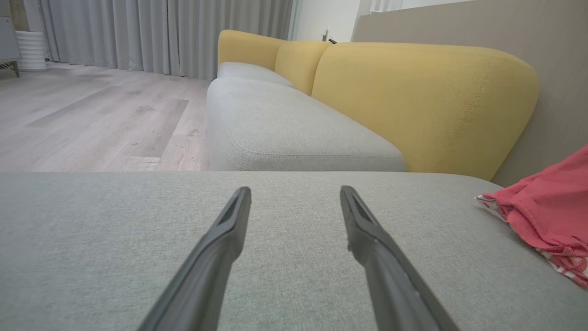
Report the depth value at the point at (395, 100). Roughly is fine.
828 millimetres
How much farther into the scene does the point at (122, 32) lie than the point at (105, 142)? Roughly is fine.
1572 millimetres
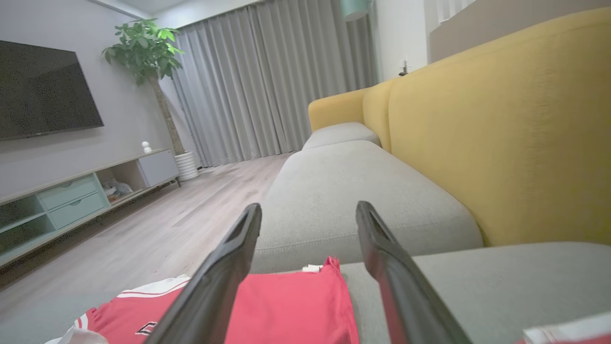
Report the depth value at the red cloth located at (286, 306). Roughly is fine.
291 millimetres
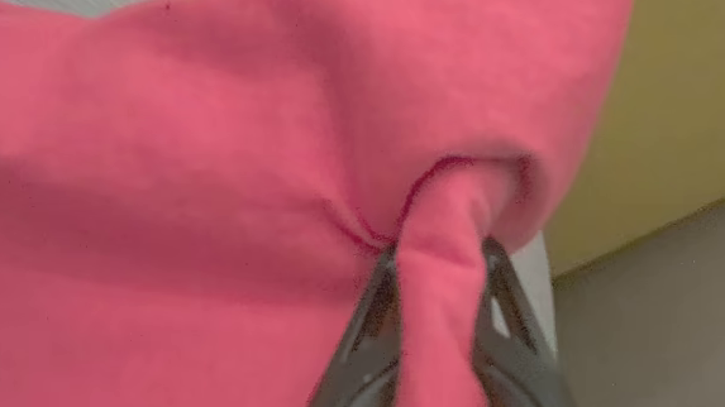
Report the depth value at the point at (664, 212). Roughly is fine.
570 millimetres
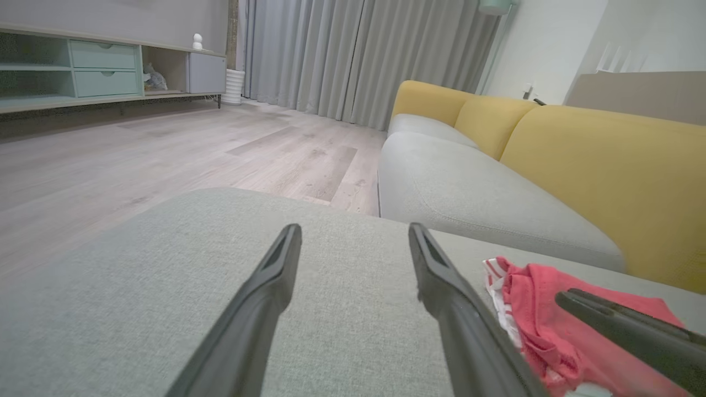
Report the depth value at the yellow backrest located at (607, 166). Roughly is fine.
831 millimetres
